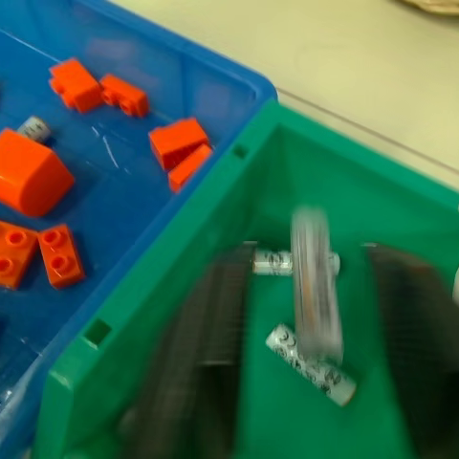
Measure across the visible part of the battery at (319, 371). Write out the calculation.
Actual span ~ 4.8 cm
Edges: (272, 333), (351, 397)
Apparent span = sqrt((351 - 272)**2 + (397 - 333)**2) = 102 px
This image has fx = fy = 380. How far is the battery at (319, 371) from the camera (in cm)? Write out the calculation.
Depth = focal length * actual span / apparent span = 380 * 4.8 / 102 = 17.9 cm
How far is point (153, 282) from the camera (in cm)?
13.9
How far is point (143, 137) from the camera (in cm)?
24.9
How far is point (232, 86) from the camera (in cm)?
21.0
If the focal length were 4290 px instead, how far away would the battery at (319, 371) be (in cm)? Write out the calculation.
Depth = focal length * actual span / apparent span = 4290 * 4.8 / 102 = 201.9 cm
